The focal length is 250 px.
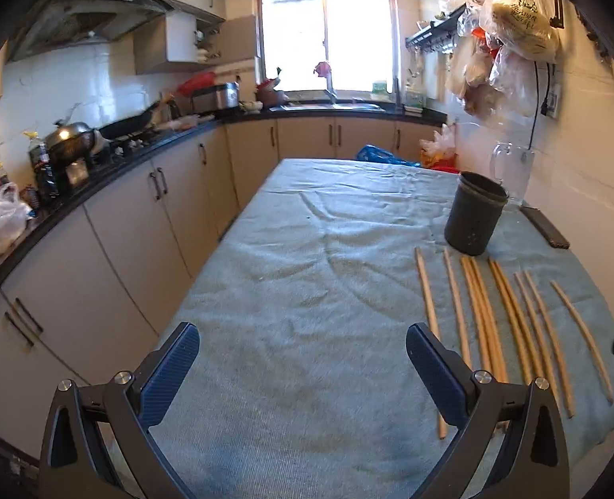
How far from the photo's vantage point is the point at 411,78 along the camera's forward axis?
4.572 feet

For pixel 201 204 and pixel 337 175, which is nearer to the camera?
pixel 337 175

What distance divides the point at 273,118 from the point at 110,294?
4.332ft

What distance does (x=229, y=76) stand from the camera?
1.627 m

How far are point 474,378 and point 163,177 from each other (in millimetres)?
1164

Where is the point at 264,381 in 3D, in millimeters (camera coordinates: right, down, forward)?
(-34, 108, 176)

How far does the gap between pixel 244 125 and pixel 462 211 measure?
149.8 cm

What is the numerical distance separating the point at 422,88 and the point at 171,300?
2163 millimetres

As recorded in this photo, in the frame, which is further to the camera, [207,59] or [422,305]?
[207,59]

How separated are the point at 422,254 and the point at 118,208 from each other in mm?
932

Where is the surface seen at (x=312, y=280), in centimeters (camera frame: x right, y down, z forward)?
(0.6, 3.5, 27.1)

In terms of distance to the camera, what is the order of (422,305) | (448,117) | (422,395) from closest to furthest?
(422,395) → (422,305) → (448,117)

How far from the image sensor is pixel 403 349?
19.7 cm

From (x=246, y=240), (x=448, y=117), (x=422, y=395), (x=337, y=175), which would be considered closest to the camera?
(x=422, y=395)

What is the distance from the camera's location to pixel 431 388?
0.255 ft

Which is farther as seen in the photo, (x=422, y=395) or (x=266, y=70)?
(x=266, y=70)

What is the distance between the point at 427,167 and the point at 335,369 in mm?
1333

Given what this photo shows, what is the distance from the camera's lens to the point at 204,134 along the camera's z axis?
1204 mm

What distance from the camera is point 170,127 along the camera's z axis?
1.138 m

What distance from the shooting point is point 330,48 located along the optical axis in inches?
59.59

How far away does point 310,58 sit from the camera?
5.252 feet

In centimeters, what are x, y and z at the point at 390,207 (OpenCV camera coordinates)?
(14.9, -7.6, 41.4)

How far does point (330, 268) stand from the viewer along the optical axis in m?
0.287
